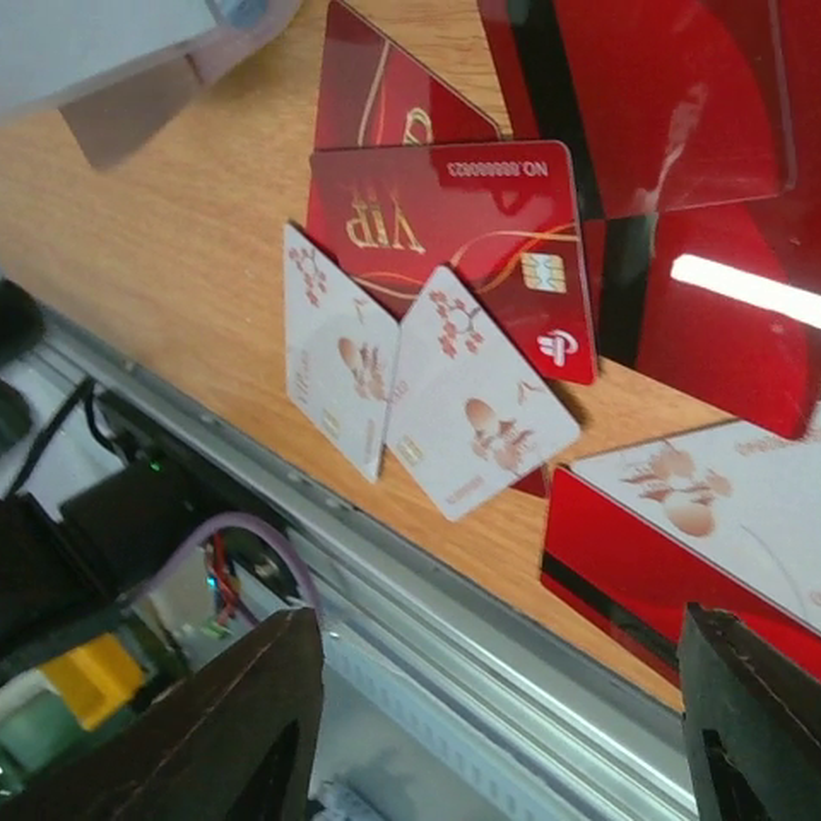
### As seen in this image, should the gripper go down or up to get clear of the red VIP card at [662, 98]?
Down

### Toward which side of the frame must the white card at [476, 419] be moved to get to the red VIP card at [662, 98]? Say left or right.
Right

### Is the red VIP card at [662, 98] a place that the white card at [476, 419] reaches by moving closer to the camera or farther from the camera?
Closer

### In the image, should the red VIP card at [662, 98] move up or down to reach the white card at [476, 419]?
Down

